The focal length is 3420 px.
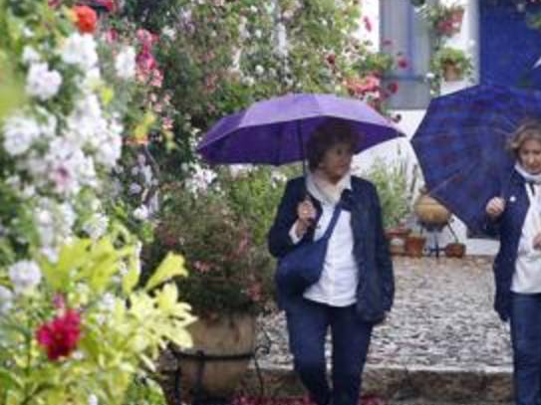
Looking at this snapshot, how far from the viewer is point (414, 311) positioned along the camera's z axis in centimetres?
2570

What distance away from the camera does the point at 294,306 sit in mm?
15816

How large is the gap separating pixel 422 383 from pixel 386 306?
331 cm

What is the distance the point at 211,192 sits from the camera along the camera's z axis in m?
19.6

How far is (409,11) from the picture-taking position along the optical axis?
3894 cm

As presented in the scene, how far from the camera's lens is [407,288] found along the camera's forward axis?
29321 millimetres

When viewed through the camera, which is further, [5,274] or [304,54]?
[304,54]

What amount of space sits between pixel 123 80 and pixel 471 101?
29.0ft

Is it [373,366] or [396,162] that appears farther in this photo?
[396,162]

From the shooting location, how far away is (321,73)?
23788 mm

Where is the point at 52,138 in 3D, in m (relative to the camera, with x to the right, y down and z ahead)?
(-0.38, -0.11, 5.95)

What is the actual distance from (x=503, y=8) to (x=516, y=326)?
22.2m

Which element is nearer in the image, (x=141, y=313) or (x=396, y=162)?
(x=141, y=313)

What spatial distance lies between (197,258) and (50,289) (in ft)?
33.0

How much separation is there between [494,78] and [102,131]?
107 ft

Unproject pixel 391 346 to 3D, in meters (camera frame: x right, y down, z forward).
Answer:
(0.76, 0.92, 21.70)

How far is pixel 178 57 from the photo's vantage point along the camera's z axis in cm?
1997

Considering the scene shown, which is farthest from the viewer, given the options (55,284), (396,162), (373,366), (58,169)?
(396,162)

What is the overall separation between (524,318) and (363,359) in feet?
2.89

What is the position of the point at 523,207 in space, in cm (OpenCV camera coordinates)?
(122, 2, 1644)

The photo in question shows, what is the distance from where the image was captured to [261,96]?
72.3 feet

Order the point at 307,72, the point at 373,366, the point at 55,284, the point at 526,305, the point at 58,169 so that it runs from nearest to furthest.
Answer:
the point at 58,169, the point at 55,284, the point at 526,305, the point at 373,366, the point at 307,72

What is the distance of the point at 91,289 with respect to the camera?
7.21 meters
